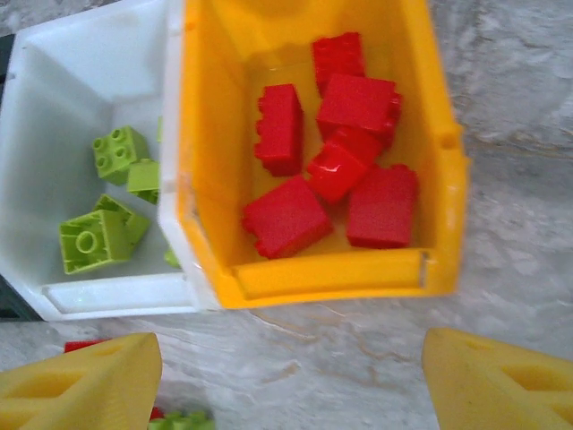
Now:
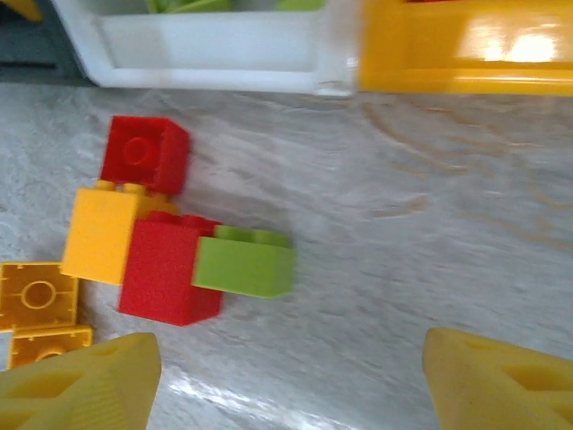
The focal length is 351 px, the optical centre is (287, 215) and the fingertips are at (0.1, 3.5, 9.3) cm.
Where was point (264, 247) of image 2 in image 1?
out of view
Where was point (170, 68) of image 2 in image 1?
[102, 310]
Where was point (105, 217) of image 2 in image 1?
out of view
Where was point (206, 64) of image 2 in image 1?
[125, 306]
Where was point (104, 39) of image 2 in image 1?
[51, 299]
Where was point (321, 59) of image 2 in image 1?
[195, 300]
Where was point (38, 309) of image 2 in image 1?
out of view
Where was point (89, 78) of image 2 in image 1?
[44, 319]
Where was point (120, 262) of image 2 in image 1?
out of view
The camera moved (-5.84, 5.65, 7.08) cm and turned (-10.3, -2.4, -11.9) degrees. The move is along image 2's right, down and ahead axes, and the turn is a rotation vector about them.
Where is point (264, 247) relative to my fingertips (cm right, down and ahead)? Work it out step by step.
Match in image 1: out of view, so can't triangulate
Estimated depth ≈ 12.8 cm
Right of the camera = (x - centre x) × depth / focal length = (264 - 287) × 12.8 / 351 = -0.8 cm
Down from the camera = (y - centre y) × depth / focal length = (247 - 215) × 12.8 / 351 = 1.2 cm
From the fingertips = (right, down, depth) - fingertips = (-0.8, 1.2, 12.8) - (0.1, 3.5, 9.3) = (-0.9, -2.3, 3.5) cm
Between the fingers? no
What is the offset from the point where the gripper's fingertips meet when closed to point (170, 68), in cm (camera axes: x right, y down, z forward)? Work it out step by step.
Match in image 1: (102, 310)
Lens distortion: small
Without the rotation = (102, 310) rotated by (10.3, 2.4, 11.9) degrees = (116, 207)
Disparity in y = 207 - 68 = 139 px
Pixels from centre = 207 - 215 = -8 px
Depth = (focal length × move down - pixels from centre × move ahead) / disparity = (351 × 5.65 - (-8) × 7.08) / 139 = (1983.15 - (-56.64)) / 139 = 2039.79 / 139 = 14.7 cm
Right of the camera = (x - centre x) × depth / focal length = (170 - 287) × 14.7 / 351 = -4.9 cm
Down from the camera = (y - centre y) × depth / focal length = (68 - 215) × 14.7 / 351 = -6.2 cm
From the fingertips = (right, down, depth) - fingertips = (-4.9, -6.2, 14.7) - (0.1, 3.5, 9.3) = (-5.0, -9.7, 5.4) cm
Between the fingers? no
